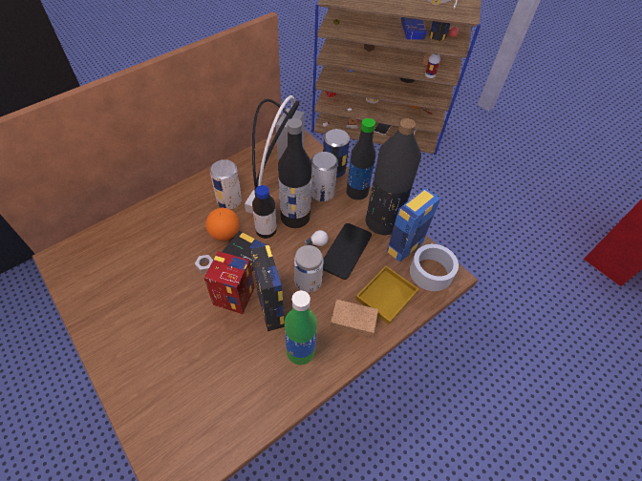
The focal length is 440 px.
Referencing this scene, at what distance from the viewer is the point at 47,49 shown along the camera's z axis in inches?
56.94

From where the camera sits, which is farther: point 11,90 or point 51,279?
point 11,90

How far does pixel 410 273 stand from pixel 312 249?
0.253m

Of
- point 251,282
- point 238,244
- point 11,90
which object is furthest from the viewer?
point 11,90

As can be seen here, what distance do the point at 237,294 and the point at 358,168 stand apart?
16.97 inches

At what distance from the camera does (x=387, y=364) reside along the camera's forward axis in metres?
1.763

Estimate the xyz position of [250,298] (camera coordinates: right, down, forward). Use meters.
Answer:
(-0.159, 0.131, 0.984)

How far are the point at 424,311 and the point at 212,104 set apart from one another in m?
0.786

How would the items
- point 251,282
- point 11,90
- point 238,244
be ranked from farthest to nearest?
1. point 11,90
2. point 238,244
3. point 251,282

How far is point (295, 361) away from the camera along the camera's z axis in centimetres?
88.8

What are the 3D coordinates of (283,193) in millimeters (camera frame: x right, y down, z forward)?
(-88, -109, 1013)

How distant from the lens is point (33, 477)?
1.457 meters

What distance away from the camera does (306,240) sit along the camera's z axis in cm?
105.6

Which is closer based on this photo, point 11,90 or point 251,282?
point 251,282

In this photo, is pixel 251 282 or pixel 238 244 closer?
pixel 251 282

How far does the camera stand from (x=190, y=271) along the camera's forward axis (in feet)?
3.339

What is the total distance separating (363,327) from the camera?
92.1cm

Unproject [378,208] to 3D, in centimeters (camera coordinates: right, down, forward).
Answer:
(13.3, -7.4, 103.4)

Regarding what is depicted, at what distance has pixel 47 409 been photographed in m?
1.587

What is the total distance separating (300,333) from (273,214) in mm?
343

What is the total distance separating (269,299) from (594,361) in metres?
1.576

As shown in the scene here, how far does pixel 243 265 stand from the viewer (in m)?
0.892

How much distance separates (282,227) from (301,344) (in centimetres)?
37.4
